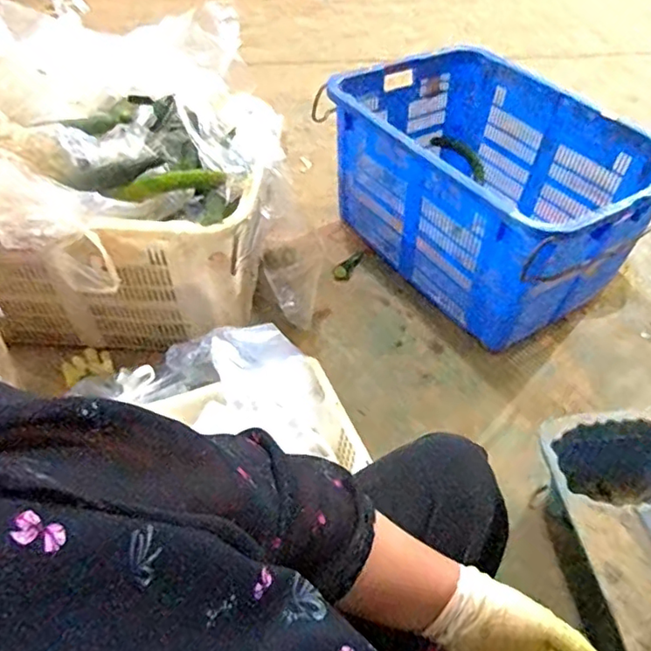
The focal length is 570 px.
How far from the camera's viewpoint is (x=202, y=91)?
1148 millimetres

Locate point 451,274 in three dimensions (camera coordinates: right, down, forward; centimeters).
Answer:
(26.7, -10.7, 120.5)

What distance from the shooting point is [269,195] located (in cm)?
111.2

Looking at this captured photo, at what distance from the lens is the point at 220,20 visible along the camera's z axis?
1189 millimetres

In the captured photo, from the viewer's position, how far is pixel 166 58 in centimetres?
117.9

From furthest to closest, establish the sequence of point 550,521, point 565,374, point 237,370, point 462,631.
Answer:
point 565,374 → point 550,521 → point 237,370 → point 462,631

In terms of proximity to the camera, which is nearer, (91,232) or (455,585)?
(455,585)

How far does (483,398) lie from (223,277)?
1.828 ft

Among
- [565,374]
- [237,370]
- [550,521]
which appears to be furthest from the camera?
[565,374]

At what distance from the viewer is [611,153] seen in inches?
49.65

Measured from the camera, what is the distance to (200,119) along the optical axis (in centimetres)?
107.6

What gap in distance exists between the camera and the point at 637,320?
1.31 metres

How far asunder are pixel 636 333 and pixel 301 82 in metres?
1.45

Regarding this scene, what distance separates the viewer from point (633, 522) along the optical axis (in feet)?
2.65

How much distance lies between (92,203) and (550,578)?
0.94 m

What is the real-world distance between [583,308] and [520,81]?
565mm

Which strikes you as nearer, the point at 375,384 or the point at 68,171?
the point at 68,171

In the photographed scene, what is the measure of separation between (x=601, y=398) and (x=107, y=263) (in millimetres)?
979

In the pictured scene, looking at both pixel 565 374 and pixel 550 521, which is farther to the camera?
pixel 565 374

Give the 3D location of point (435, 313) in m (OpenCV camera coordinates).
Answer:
(0.254, -0.028, 1.311)

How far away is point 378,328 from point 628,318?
586 millimetres

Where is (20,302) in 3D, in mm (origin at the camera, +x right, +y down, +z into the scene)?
(-540, -40, 1023)

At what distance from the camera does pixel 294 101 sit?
2.06 m
